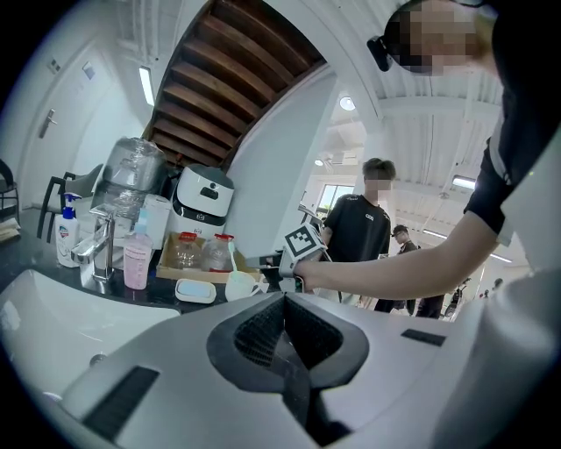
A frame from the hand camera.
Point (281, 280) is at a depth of 28.5cm.
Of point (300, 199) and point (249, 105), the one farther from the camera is point (249, 105).
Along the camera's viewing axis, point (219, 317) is 6.5cm out.
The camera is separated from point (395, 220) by 371.9cm.
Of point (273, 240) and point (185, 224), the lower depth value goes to point (273, 240).
